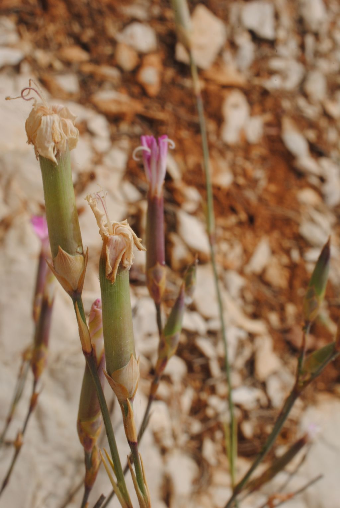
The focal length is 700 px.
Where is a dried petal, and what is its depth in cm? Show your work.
Pixel: (115, 240)
Edges: (92, 194), (128, 269)
Apparent size = √((128 − 92)² + (269 − 194)²) = 83 px
Real size ≈ 1.7 cm
Depth = focal length × real size / apparent size = 700 × 1.7 / 83 = 14.3 cm
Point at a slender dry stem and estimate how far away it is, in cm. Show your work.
Pixel: (214, 261)
Edges: (189, 53), (232, 483)
Apparent size = √((232 − 189)² + (483 − 53)²) = 432 px
Real size ≈ 15.1 cm
Depth = focal length × real size / apparent size = 700 × 15.1 / 432 = 24.5 cm
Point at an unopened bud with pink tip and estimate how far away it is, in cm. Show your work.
Pixel: (154, 211)
Edges: (153, 136), (156, 302)
Apparent size = √((156 − 153)² + (302 − 136)²) = 166 px
Real size ≈ 4.3 cm
Depth = focal length × real size / apparent size = 700 × 4.3 / 166 = 18.1 cm
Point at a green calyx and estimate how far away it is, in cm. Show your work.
Pixel: (60, 205)
Edges: (57, 155), (67, 253)
Apparent size = √((67 − 57)² + (253 − 155)²) = 99 px
Real size ≈ 2.0 cm
Depth = focal length × real size / apparent size = 700 × 2.0 / 99 = 14.1 cm
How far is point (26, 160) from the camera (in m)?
0.308
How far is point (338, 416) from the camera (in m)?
0.322
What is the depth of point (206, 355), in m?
0.315
